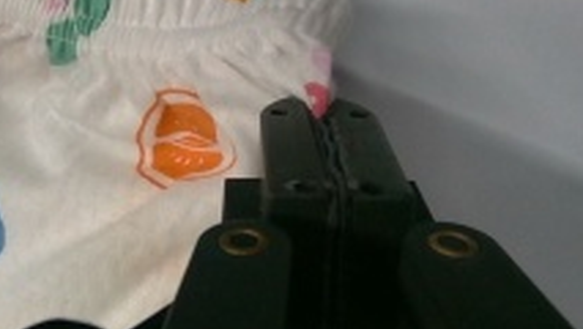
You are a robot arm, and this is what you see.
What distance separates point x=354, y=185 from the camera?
3.1 in.
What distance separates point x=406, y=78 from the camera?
5.0 in.
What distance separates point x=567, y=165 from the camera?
4.3 in.
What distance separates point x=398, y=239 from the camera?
3.0 in.
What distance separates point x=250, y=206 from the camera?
3.3 in.
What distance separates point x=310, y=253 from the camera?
3.0 in.
